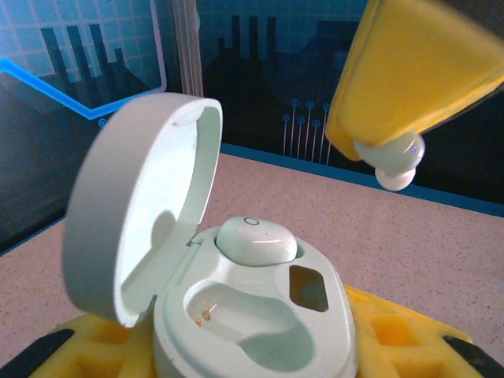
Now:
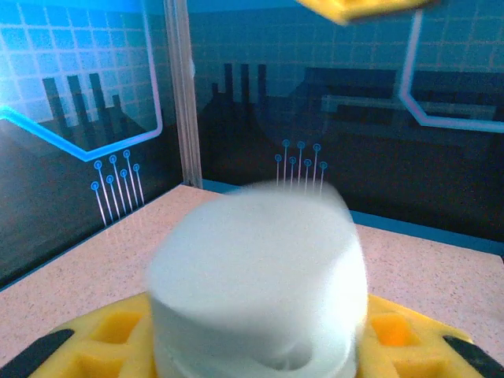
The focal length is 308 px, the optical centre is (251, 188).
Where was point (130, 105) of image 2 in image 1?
[133, 60]
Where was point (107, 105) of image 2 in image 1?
[109, 60]
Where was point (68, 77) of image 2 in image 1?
[68, 28]
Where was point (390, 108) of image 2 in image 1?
hidden
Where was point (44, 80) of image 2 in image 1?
[42, 30]
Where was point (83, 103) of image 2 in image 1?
[85, 57]
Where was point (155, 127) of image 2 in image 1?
[159, 85]
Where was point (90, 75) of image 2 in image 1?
[91, 26]
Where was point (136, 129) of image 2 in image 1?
[140, 86]
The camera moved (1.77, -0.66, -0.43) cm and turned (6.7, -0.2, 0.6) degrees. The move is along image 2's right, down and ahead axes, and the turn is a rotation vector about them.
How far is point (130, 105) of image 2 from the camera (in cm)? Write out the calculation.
Same point in image 1: (133, 60)
Lens distortion: small
Without the rotation = (133, 60) rotated by (-6.7, 0.2, -0.6) degrees = (138, 102)
Shift in x = 138 - 130 = 8 px, too small to triangulate
Estimated depth ~ 65.5 cm
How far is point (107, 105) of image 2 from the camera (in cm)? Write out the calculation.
Same point in image 1: (109, 60)
Lens distortion: small
Without the rotation = (109, 60) rotated by (-6.7, 0.2, -0.6) degrees = (115, 102)
Shift in x = 115 - 107 = 8 px, too small to triangulate
Estimated depth ~ 60.8 cm
